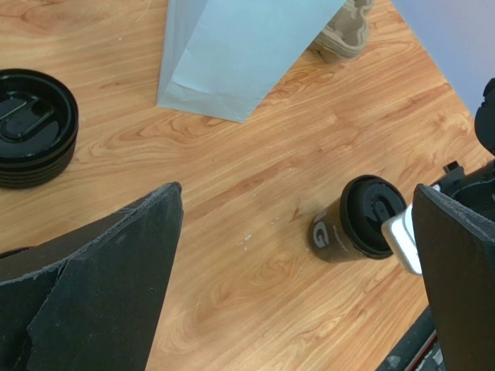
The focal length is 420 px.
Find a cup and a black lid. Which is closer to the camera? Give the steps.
Cup: at (345, 237), depth ≈ 44.2 cm
Black lid: at (13, 111), depth ≈ 35.5 cm
Comparison: 35.5 < 44.2
Answer: black lid
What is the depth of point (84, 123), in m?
0.45
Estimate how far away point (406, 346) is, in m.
0.55
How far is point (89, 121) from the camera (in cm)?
45.0
